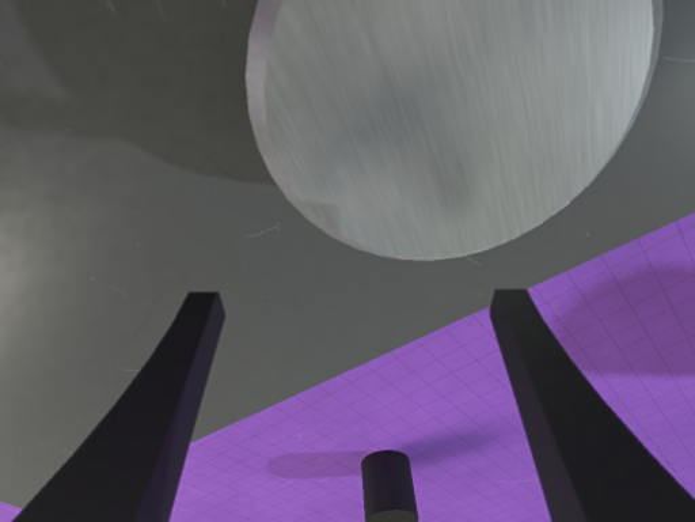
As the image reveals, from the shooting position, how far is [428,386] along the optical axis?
0.208m

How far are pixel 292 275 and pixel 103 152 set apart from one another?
0.071 m

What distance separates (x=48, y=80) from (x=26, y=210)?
0.045 m

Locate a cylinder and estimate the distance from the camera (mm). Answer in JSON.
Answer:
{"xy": [388, 487], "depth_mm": 227}

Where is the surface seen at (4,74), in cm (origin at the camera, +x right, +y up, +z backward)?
(-8.9, 4.9, -11.5)

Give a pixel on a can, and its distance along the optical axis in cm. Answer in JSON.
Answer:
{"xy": [444, 112], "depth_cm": 9.1}

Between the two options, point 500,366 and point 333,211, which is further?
point 500,366

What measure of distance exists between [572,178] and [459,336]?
100 mm

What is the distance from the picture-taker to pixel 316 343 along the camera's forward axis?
185mm

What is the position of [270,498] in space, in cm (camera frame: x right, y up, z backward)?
(-4.7, -14.6, -27.2)

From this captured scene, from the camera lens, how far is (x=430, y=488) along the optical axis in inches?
10.78

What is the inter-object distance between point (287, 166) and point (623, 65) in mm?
70

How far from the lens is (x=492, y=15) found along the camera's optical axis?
0.080 metres

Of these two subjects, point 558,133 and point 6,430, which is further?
point 6,430

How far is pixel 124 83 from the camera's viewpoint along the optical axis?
118 mm

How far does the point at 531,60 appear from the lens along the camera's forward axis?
0.085 meters

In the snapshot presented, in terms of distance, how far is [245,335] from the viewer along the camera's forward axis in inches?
7.09

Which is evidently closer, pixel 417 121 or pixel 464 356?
pixel 417 121

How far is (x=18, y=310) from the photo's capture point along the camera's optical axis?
0.166 m
